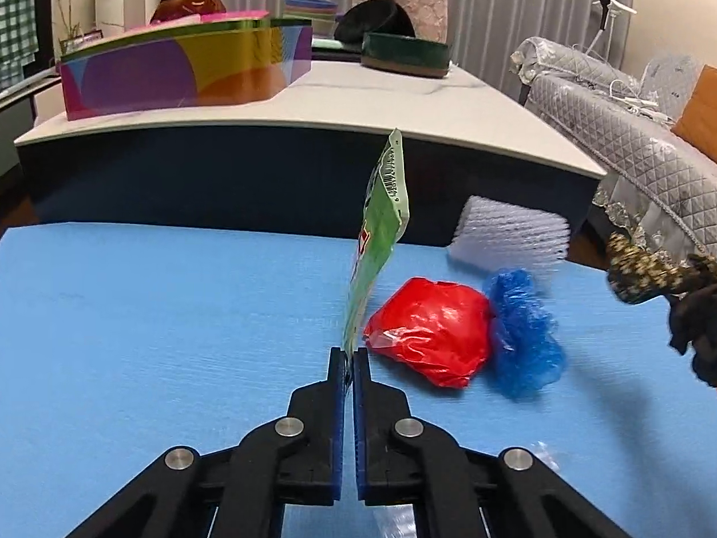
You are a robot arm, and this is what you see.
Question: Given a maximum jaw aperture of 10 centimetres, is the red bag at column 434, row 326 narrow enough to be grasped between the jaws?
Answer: yes

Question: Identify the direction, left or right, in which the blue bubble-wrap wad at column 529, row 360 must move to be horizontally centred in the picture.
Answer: left

